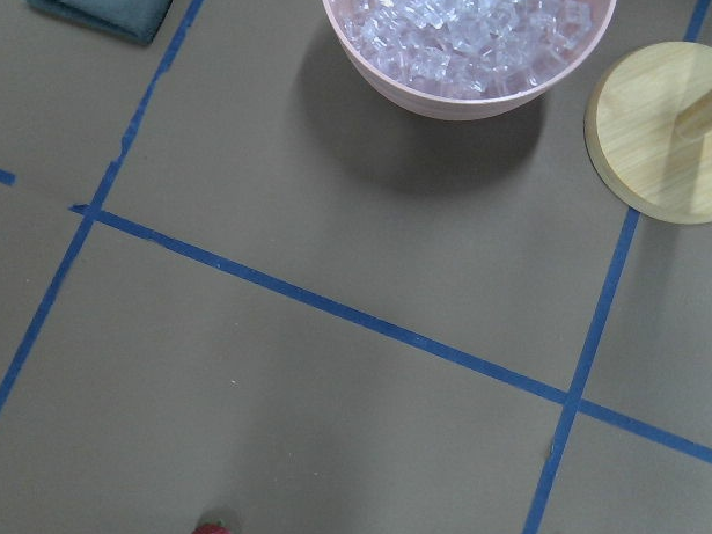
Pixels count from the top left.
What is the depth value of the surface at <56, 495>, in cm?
around 39.5 cm
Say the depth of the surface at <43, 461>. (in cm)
around 39.9 cm
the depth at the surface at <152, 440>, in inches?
around 15.7 in
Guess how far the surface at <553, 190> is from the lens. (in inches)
around 16.7 in
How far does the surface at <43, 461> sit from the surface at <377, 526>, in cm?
around 25.2 cm
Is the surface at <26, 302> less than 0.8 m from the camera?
yes
